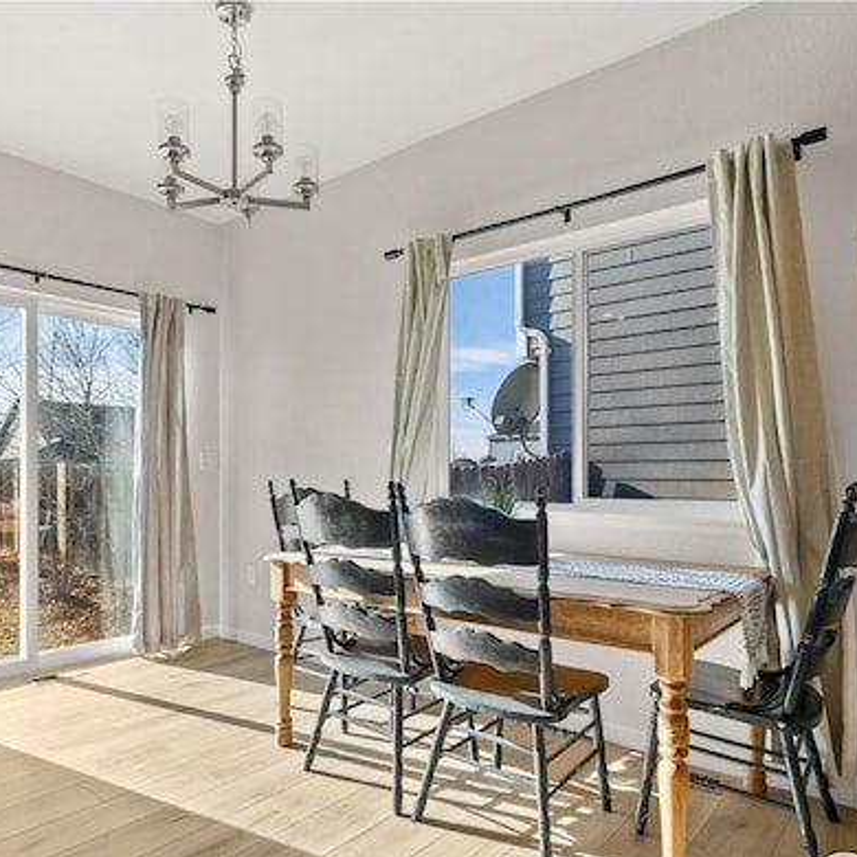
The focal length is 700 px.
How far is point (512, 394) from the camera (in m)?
3.21
